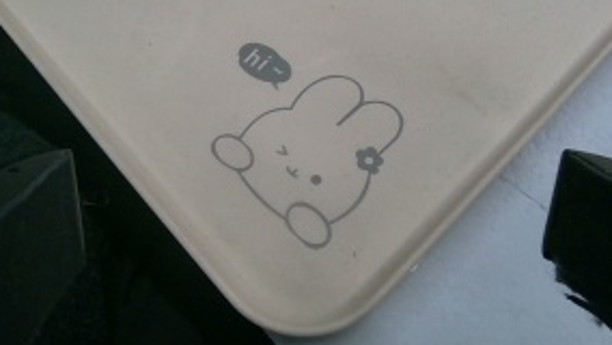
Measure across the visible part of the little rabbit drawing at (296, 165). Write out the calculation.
Physical size ≈ 6.5 cm
Opposite edges: (260, 202), (362, 100)
Size in the image = sqrt((362 - 260)^2 + (202 - 100)^2) = 144 px
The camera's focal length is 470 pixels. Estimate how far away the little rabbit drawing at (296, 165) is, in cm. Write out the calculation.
Distance = focal length * physical size / size in the image = 470 * 6.5 / 144 = 21.2 cm
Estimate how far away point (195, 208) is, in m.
0.20
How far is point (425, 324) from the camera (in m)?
0.16
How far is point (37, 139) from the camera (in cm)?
25.4
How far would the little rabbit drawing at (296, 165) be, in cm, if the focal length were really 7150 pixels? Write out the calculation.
Distance = focal length * physical size / size in the image = 7150 * 6.5 / 144 = 322.7 cm
